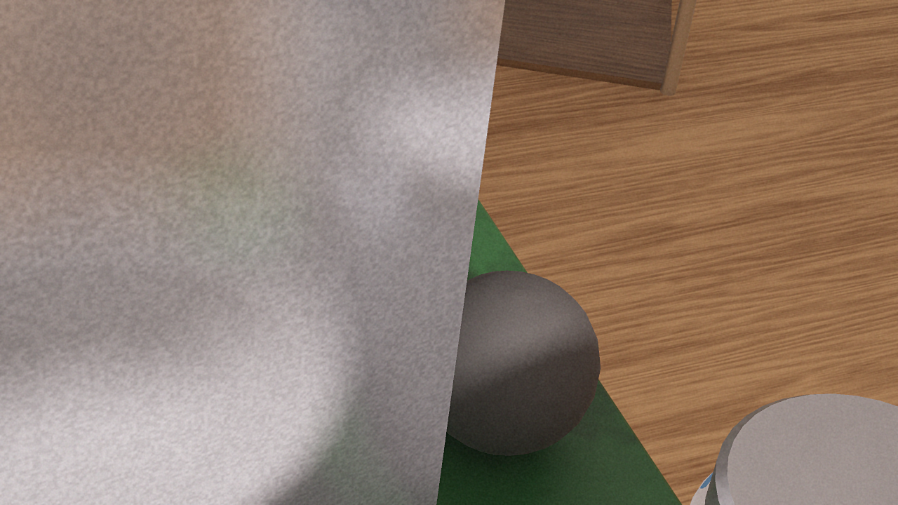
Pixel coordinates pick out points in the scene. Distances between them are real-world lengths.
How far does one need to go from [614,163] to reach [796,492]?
1559 millimetres

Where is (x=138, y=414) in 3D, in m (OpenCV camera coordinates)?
(-0.059, 0.031, 0.280)

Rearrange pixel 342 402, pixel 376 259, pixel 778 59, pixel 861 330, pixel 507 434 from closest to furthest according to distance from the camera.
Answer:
1. pixel 376 259
2. pixel 342 402
3. pixel 507 434
4. pixel 861 330
5. pixel 778 59

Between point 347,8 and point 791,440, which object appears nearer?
point 347,8

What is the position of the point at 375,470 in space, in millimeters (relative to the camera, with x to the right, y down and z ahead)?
(-16, 48, 329)

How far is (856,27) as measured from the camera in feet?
7.125

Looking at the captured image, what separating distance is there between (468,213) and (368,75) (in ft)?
0.149

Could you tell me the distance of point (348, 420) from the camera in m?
0.314

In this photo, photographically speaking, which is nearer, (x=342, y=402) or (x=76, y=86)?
(x=76, y=86)

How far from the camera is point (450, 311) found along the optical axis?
1.015 ft

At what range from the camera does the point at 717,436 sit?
58.34 inches

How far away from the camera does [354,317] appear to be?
0.295m

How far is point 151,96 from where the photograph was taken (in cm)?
23.9

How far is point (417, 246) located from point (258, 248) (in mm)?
36

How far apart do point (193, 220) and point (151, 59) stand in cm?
3.5

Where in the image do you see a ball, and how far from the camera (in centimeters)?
(520, 365), 41.4 centimeters

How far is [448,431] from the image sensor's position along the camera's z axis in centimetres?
43.3

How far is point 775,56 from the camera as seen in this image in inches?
82.02
